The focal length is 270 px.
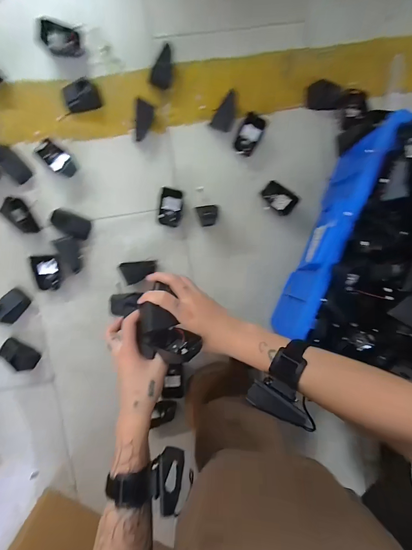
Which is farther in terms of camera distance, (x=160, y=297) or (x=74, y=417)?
(x=74, y=417)

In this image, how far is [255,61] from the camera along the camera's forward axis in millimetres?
541

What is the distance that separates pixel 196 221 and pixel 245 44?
414 millimetres

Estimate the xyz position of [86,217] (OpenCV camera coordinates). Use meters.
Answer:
(-0.223, -0.108, 0.511)

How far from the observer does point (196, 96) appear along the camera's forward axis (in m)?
0.52

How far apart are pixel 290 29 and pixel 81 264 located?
644 millimetres

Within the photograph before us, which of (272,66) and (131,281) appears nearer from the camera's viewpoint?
(131,281)

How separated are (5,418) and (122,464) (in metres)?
0.37

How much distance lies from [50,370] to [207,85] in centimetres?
62.7

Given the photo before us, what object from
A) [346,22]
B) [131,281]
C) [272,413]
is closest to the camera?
[272,413]

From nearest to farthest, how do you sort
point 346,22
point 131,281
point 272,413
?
1. point 272,413
2. point 131,281
3. point 346,22

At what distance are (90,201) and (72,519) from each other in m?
0.61

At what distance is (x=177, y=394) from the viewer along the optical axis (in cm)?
51.0

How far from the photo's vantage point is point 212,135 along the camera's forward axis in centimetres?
51.1

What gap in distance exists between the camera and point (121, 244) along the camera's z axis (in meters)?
0.52

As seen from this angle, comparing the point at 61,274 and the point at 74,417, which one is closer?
the point at 61,274

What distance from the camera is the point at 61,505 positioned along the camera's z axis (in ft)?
1.72

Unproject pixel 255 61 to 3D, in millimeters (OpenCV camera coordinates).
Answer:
(98, -424, 541)

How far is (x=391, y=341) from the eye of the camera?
41.3cm

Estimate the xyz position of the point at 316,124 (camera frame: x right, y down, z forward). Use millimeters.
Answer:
(208, -282, 513)

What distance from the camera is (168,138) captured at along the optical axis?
51.7 cm

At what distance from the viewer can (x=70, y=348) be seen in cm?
53.7

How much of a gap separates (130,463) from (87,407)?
0.29 meters
